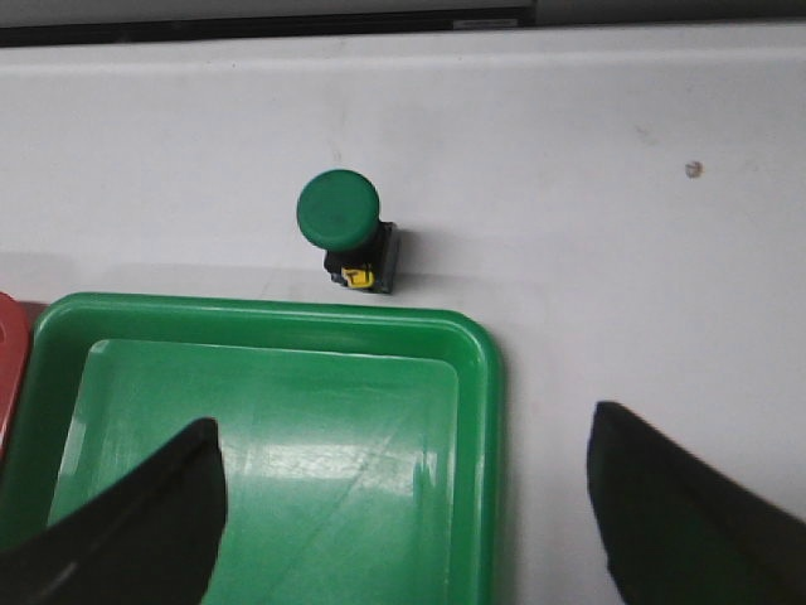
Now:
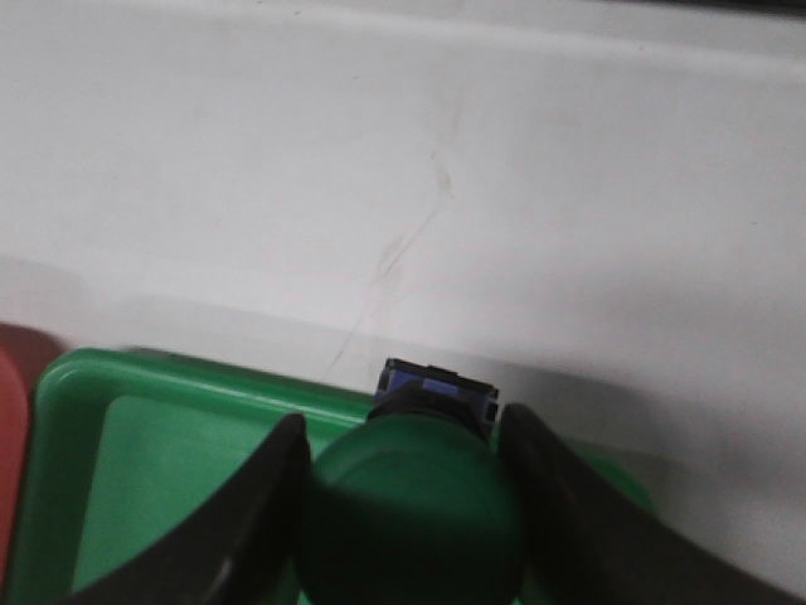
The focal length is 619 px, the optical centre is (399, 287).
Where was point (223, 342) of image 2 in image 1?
[179, 289]
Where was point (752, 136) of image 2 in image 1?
[542, 101]
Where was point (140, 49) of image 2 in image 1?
[118, 104]
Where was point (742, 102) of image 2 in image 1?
[532, 81]
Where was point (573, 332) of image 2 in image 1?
[437, 244]
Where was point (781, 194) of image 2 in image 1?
[567, 134]
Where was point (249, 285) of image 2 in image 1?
[199, 247]
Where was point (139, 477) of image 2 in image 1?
[114, 401]
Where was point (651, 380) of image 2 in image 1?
[497, 268]
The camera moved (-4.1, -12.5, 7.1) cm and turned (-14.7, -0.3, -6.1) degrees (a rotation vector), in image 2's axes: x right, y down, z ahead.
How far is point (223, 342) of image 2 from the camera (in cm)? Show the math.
Match in image 1: (179, 289)
Lens distortion: small
With the camera's turn undone = (179, 289) rotated by (14.7, 0.3, 6.1) degrees = (184, 103)
Disparity in y = 103 − 342 = -239 px
Pixels from centre = 103 − 287 = -184 px
Depth = (focal length × move down − pixels from centre × move ahead) ÷ disparity = (619 × (-12.5) − (-184) × 7.1) ÷ (-239) = (-7737.5 − (-1306.4)) ÷ (-239) = -6431.1 ÷ (-239) = 26.9 cm
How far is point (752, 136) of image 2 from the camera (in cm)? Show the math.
Match in image 1: (542, 101)
Lens distortion: small
With the camera's turn undone = (542, 101) rotated by (14.7, 0.3, 6.1) degrees = (593, -72)
Disparity in y = -72 − 136 = -208 px
Pixels from centre = -72 − 287 = -359 px
Depth = (focal length × move down − pixels from centre × move ahead) ÷ disparity = (619 × (-12.5) − (-359) × 7.1) ÷ (-208) = (-7737.5 − (-2548.9)) ÷ (-208) = -5188.6 ÷ (-208) = 24.9 cm
